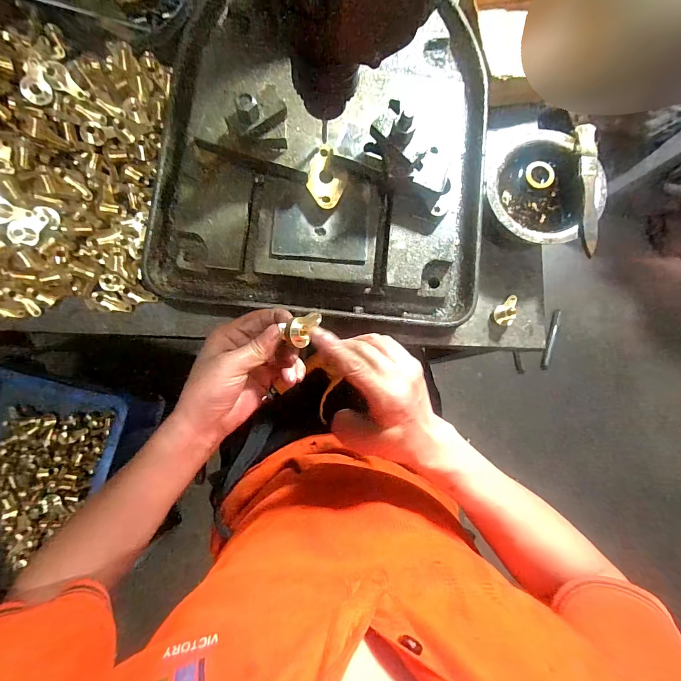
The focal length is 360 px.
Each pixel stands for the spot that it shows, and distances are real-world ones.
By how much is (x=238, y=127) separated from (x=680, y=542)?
1336 mm

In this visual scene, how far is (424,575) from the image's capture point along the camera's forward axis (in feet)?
0.793

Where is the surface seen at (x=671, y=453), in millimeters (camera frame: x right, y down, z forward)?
(948, 323, 1021)

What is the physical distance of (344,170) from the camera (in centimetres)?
37.1

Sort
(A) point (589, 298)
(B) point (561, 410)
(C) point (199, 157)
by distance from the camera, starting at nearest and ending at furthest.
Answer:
(C) point (199, 157) → (B) point (561, 410) → (A) point (589, 298)

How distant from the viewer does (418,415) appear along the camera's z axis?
0.965ft

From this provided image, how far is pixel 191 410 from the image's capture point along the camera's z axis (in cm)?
28.9

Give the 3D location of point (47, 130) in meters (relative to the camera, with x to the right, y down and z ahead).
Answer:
(-0.317, -0.227, 0.385)

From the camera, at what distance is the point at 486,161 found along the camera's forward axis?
1.366ft

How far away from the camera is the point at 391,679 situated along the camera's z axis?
0.175 m

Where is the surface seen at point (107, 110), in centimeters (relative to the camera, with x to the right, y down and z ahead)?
(-27.0, -26.6, 41.2)

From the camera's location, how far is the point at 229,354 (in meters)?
0.292

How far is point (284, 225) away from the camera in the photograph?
37.8cm

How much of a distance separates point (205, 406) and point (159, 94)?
390 millimetres

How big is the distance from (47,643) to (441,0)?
734mm

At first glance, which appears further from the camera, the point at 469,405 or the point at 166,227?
the point at 469,405

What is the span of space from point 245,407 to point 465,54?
1.625ft

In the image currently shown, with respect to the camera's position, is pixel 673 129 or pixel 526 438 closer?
pixel 673 129

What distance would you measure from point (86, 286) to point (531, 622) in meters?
0.507

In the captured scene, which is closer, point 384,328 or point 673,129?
point 384,328

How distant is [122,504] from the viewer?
11.55 inches

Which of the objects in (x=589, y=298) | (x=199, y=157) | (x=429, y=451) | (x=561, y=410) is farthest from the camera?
(x=589, y=298)

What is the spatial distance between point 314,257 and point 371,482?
25.3 cm
